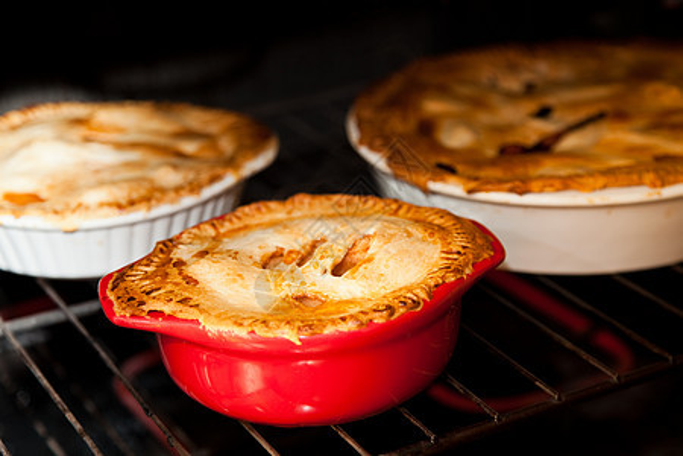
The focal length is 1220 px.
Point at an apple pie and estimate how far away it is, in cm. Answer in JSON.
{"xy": [304, 265], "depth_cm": 48.5}
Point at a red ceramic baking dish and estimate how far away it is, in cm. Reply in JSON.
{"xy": [311, 362], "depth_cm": 44.1}
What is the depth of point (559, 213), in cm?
53.4
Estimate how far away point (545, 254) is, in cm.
54.9
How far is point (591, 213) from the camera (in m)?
0.532
